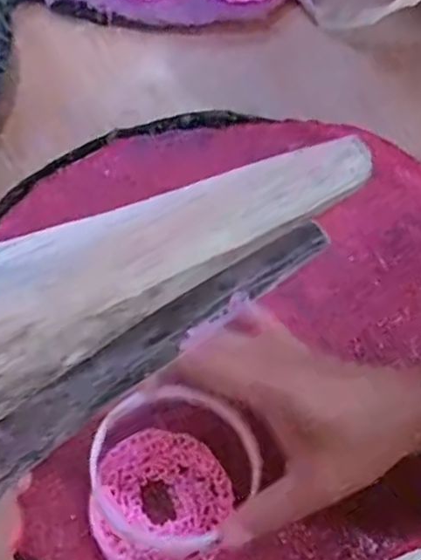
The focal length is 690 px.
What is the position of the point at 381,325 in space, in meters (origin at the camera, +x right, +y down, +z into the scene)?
(0.106, 0.030, 0.435)

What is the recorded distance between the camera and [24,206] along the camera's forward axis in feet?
1.57

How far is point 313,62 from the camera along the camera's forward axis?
57.2 centimetres

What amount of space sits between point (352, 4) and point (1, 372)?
51.3cm

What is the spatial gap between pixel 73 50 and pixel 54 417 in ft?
1.44

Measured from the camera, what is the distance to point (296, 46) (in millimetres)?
573

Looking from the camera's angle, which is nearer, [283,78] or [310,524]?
[310,524]

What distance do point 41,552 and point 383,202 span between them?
309 mm

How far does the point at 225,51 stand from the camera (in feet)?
1.86

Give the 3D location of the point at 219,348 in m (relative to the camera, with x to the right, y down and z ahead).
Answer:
(0.004, 0.036, 0.353)

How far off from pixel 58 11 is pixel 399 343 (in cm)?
39.0

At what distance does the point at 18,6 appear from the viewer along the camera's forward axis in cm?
59.2

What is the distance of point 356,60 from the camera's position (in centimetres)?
56.4

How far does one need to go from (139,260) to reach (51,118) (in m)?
0.40

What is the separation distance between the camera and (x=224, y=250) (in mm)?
185

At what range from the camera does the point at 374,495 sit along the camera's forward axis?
379 millimetres

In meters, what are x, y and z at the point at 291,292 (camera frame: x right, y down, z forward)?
(0.052, 0.009, 0.448)

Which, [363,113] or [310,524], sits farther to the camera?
[363,113]

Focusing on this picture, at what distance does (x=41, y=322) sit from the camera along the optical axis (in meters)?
0.17
